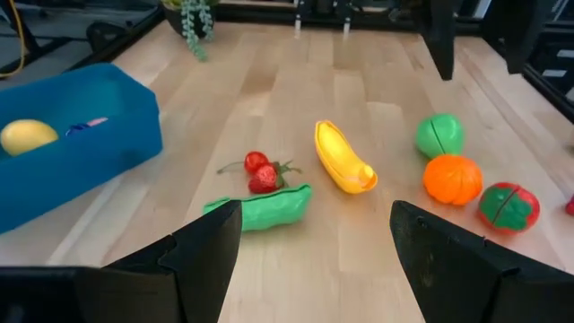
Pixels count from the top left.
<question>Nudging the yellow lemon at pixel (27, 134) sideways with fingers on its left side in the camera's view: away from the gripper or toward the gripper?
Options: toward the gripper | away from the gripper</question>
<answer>toward the gripper</answer>
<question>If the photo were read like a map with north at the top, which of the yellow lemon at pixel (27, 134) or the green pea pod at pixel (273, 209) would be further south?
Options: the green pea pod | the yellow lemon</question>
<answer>the green pea pod</answer>
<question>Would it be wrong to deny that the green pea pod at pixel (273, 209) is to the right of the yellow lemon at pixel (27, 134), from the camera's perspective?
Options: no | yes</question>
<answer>yes</answer>
